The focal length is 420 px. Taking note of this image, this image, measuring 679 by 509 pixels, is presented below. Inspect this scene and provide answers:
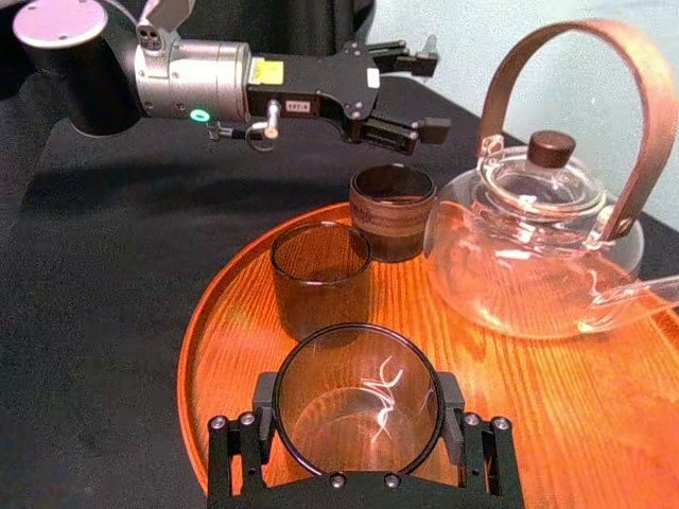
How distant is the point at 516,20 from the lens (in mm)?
523

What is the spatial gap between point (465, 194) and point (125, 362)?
0.849 feet

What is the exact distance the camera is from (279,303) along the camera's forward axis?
0.28 meters

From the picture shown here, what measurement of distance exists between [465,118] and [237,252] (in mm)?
429

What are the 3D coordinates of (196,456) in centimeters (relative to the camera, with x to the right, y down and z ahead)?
(-7.3, 9.8, 20.8)

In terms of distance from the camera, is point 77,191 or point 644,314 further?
point 77,191

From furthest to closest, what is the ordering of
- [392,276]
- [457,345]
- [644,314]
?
[392,276], [457,345], [644,314]

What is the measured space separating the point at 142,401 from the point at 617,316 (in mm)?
293

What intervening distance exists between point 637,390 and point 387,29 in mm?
814

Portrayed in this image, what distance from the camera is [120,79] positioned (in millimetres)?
295

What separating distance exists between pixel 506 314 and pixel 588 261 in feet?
0.19

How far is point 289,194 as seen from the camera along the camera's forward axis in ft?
1.48

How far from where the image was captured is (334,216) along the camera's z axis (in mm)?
397

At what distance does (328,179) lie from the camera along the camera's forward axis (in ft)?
1.56

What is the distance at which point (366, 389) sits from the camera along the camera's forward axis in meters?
0.20

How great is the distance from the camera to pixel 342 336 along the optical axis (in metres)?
0.19

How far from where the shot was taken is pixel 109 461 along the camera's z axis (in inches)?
8.89

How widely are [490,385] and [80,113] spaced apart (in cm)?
34.3

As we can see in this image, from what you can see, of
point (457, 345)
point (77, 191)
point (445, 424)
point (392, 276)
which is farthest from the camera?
point (77, 191)

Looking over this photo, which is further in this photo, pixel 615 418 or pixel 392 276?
pixel 392 276

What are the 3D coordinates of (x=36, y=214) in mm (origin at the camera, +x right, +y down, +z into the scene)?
(-313, -48, 425)

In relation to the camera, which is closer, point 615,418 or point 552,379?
point 615,418

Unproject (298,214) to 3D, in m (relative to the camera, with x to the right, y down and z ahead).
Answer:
(-0.043, -0.046, 0.420)
